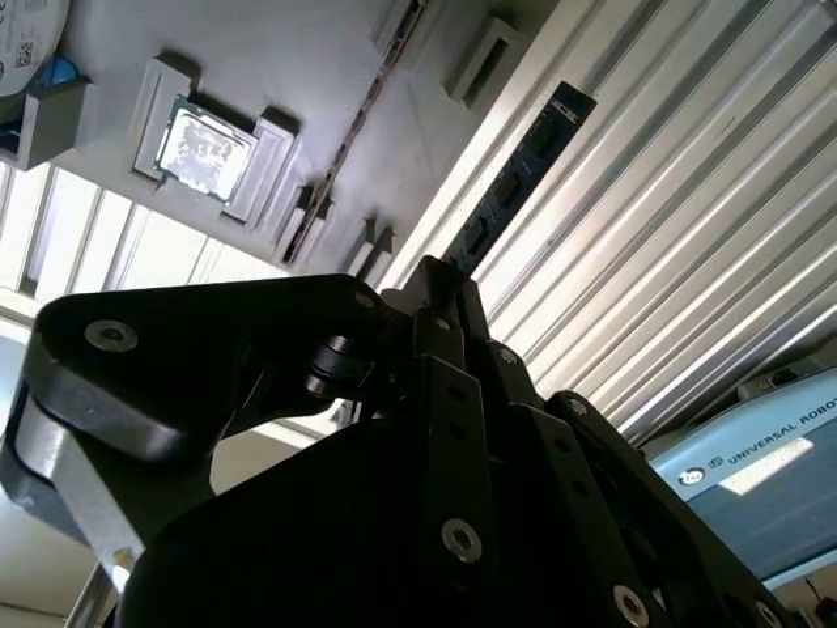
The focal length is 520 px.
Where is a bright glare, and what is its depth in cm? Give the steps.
Pixel: (753, 474)
Edge pixels: (728, 490), (810, 441)
Apparent size = √((810 - 728)² + (490 - 441)²) = 96 px
Actual size ≈ 6.1 cm
Distance = focal length · actual size / apparent size = 520 · 6.1 / 96 = 33.0 cm
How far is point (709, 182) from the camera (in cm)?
26.7
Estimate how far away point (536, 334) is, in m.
0.318
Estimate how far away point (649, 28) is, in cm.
22.7
